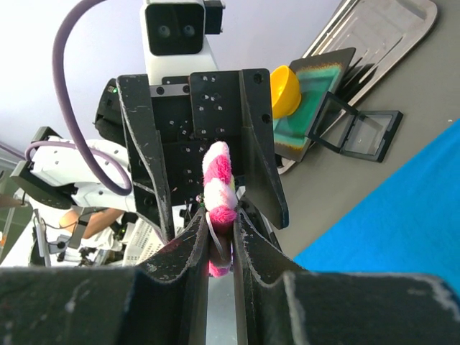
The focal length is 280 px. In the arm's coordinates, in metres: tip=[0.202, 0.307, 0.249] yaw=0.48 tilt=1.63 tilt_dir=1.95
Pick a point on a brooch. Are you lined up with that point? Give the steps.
Brooch: at (217, 180)
Going straight down, the gripper lands at: (458, 307)
Gap right in the image ≈ 0.023 m (as if seen from straight overhead; perspective puts the point's pixel left of the landing spot)
Gap up in the image ≈ -0.005 m (as if seen from straight overhead; perspective puts the point's pixel above the landing spot)
Image right, in the arm's axes = (cos(yaw), sin(yaw)) = (cos(0.48), sin(0.48)) = (0.887, 0.462)
Image up, in the arm's axes = (-sin(yaw), cos(yaw)) = (-0.462, 0.887)
Move = gap right * image right + gap up * image up = 0.023 * (0.887, 0.462) + (-0.005) * (-0.462, 0.887) = (0.023, 0.006) m
Target = tip + move = (0.202, 0.307) + (0.023, 0.006) = (0.225, 0.313) m
Distance to move = sqrt(0.023^2 + 0.006^2) = 0.024 m
Lined up (within 0.02 m)? 0.024 >= 0.02, so no
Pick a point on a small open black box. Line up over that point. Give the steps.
Small open black box: at (359, 132)
Going straight down, the gripper lands at: (458, 307)
Gap right in the image ≈ 0.007 m (as if seen from straight overhead; perspective puts the point's pixel left of the landing spot)
Gap up in the image ≈ 0.240 m
Image right, in the arm's axes = (cos(yaw), sin(yaw)) = (cos(0.48), sin(0.48)) = (0.887, 0.462)
Image up, in the arm's axes = (-sin(yaw), cos(yaw)) = (-0.462, 0.887)
Move = gap right * image right + gap up * image up = 0.007 * (0.887, 0.462) + 0.240 * (-0.462, 0.887) = (-0.105, 0.216) m
Target = tip + move = (0.202, 0.307) + (-0.105, 0.216) = (0.097, 0.523) m
Distance to move = sqrt((-0.105)^2 + 0.216^2) = 0.240 m
Lined up before the move (within 0.02 m)? 0.240 >= 0.02, so no
